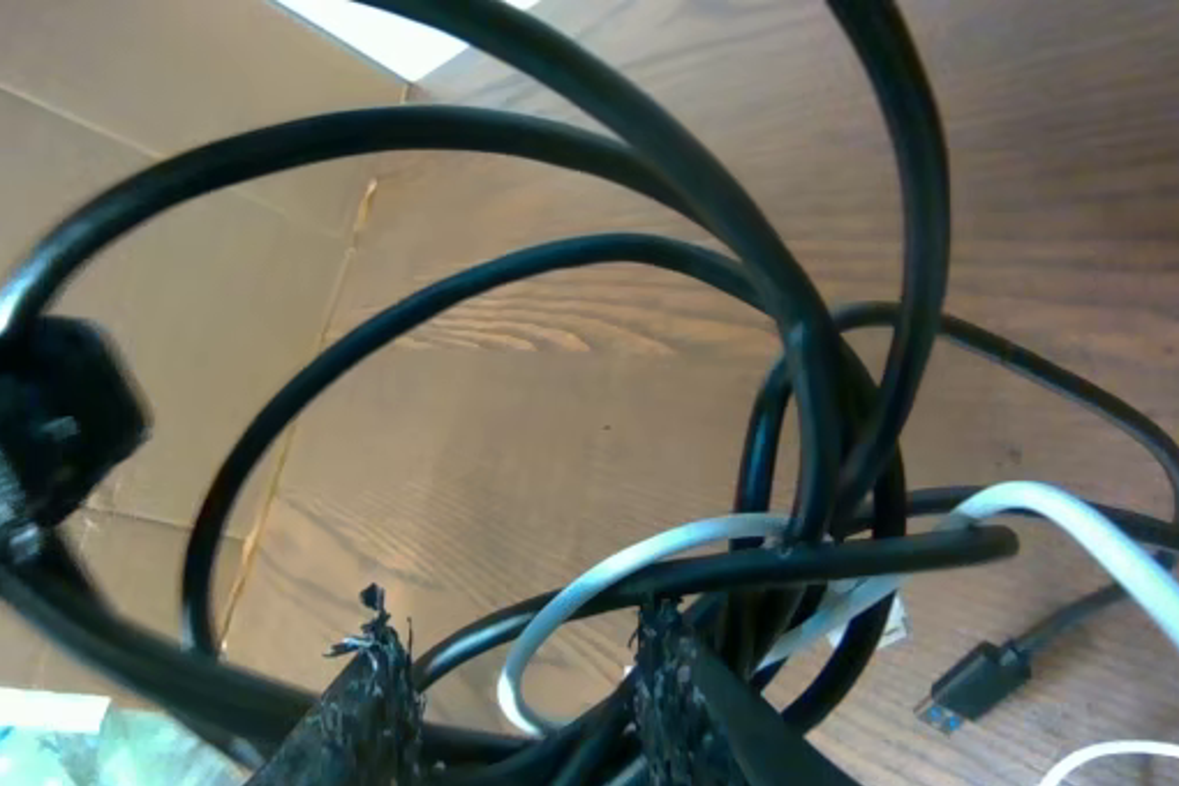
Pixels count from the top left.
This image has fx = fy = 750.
the black plug located at (985,678) max extent: 0.040 m.
the black plug located at (985,678) camera distance: 0.246 m.
